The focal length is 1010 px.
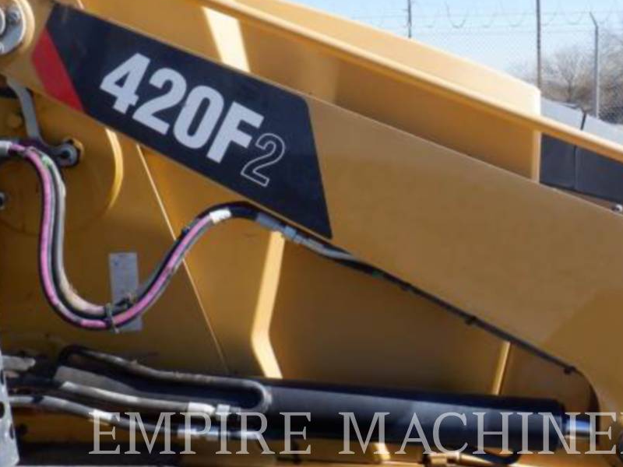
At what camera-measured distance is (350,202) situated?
204cm

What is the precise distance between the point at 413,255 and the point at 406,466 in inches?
21.3

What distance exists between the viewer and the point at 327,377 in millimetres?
2334

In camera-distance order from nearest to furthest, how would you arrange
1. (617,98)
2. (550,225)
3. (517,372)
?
1. (550,225)
2. (517,372)
3. (617,98)

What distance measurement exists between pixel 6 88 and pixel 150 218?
396 millimetres

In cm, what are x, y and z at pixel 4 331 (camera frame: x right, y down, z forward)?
(-66, 21, 224)

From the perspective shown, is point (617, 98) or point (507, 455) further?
point (617, 98)

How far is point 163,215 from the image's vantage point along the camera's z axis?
217cm

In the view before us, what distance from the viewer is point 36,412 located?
2230 mm

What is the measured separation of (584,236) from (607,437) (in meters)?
0.43

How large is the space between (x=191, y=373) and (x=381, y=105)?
2.29 ft

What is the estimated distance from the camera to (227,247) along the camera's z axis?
2.22 meters

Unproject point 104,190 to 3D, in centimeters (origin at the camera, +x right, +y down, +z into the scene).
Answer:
(-43, -9, 216)

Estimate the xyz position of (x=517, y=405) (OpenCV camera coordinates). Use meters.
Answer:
(0.45, 0.37, 2.18)

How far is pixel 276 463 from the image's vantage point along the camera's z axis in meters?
2.25

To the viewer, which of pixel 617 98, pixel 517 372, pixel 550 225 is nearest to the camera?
pixel 550 225

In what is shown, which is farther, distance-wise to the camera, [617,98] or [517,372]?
[617,98]

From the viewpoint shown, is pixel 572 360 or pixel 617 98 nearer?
pixel 572 360

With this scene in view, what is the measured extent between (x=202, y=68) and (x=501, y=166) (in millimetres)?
656

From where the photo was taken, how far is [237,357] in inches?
87.9

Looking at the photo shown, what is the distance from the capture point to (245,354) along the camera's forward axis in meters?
2.23

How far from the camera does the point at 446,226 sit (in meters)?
2.03

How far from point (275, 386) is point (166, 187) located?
19.1 inches
